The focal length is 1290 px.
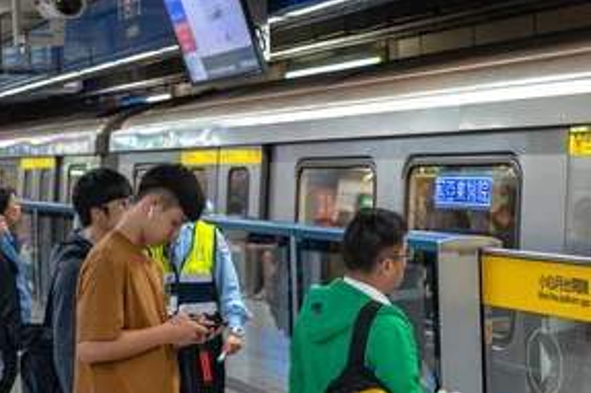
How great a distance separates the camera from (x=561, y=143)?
5.43 meters

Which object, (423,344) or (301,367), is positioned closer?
(301,367)

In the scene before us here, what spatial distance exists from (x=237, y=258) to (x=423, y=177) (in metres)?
1.55

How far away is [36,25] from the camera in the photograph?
13991 millimetres

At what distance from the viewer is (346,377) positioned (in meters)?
3.61

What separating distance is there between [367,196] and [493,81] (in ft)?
4.77

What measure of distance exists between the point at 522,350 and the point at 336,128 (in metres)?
2.74

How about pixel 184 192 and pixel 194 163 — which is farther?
pixel 194 163

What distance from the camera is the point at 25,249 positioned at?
1323cm

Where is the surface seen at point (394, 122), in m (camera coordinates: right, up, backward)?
(0.52, 0.39, -6.80)

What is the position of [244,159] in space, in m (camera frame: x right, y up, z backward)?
(-0.36, 0.26, -8.99)

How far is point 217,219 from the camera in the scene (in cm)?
740

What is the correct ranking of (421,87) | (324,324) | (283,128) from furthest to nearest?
(283,128) → (421,87) → (324,324)

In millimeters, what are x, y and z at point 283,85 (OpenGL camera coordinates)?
(-88, 794, -9196)

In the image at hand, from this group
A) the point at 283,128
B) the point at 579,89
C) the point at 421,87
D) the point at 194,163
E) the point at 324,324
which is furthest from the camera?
the point at 194,163

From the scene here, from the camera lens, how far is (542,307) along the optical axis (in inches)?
189

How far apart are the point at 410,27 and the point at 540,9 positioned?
159cm

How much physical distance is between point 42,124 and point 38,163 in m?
1.28

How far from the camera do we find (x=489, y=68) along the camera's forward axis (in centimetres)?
613

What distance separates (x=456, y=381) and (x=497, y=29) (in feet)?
21.0

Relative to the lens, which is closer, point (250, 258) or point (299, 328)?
point (299, 328)

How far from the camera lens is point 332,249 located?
6.14 metres

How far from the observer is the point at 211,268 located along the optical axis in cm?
616
